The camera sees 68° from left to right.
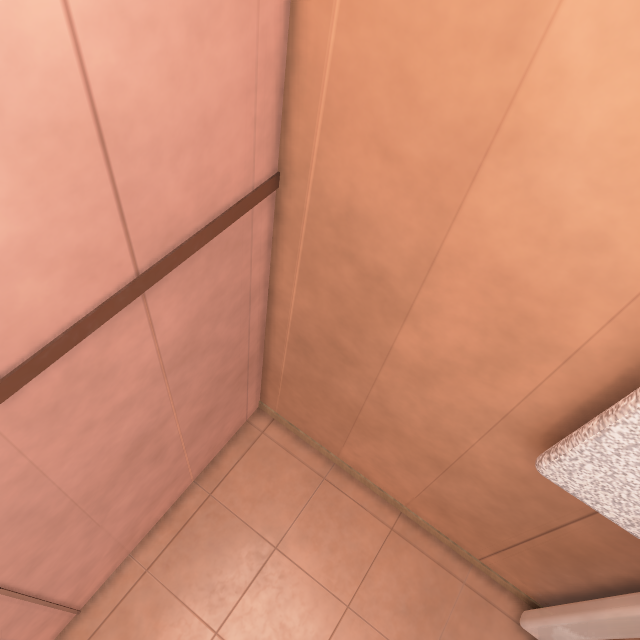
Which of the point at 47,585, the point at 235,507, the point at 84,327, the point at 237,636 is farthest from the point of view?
the point at 235,507

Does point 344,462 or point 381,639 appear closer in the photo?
point 381,639

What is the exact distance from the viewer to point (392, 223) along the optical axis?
3.002 ft

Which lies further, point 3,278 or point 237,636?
point 237,636

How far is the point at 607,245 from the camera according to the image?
70.3 cm

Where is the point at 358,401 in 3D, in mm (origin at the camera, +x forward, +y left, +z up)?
(1441, -116, -246)

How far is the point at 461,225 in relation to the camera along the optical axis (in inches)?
32.59

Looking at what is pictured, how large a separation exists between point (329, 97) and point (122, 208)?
395mm

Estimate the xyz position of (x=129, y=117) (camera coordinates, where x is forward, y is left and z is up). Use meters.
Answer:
(0.608, 0.243, 0.258)

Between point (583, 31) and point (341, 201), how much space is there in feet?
1.600

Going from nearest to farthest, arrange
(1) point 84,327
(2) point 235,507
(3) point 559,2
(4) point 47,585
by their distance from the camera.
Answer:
1. (3) point 559,2
2. (1) point 84,327
3. (4) point 47,585
4. (2) point 235,507

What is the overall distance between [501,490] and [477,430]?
24.3 cm

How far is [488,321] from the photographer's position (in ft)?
3.062

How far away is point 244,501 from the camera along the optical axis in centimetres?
172.3

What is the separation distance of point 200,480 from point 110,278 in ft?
3.925

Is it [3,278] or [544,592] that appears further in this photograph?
[544,592]

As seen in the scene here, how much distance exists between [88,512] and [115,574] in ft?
1.792

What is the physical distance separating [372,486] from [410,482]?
9.17 inches

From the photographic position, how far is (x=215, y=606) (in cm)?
152.8

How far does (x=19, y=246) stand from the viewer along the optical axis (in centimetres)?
57.6

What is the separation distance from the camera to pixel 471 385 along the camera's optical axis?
108.7cm

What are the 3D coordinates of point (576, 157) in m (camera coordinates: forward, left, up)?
(0.651, -0.350, 0.222)

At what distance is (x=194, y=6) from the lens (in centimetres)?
59.8
